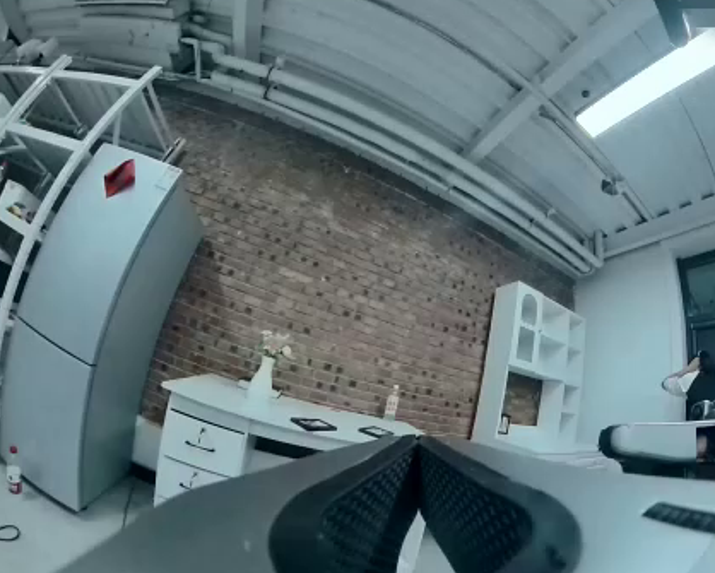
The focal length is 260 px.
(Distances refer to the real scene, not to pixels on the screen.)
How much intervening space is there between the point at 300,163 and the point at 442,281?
1.409 meters

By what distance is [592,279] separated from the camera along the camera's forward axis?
211.9 cm

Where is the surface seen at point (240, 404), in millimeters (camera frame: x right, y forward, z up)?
(-493, 997, -468)

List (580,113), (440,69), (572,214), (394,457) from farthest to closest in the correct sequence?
(572,214) > (440,69) > (580,113) > (394,457)

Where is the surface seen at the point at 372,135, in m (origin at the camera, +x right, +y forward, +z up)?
(0.066, 1.759, 1.100)

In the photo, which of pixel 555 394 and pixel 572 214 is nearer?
pixel 555 394

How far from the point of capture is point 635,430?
111mm

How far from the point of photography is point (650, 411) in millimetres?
1061

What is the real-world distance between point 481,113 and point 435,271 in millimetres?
1305

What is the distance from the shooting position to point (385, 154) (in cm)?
187.1

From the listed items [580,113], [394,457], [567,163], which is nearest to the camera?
[394,457]

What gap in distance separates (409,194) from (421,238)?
407 millimetres

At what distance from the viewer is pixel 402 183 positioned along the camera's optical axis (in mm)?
2062

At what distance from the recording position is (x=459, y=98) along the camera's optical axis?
1.591 metres

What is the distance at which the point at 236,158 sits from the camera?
1.778m

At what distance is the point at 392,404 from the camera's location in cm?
148.4

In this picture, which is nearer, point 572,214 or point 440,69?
point 440,69

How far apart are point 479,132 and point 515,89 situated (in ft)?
1.503

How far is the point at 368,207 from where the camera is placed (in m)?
1.926

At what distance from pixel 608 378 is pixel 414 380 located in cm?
186.8

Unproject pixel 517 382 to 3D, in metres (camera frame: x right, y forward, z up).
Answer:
(1.320, 1.807, -0.826)

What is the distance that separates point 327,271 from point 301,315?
33.4 centimetres

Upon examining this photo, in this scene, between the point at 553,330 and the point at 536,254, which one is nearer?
the point at 553,330
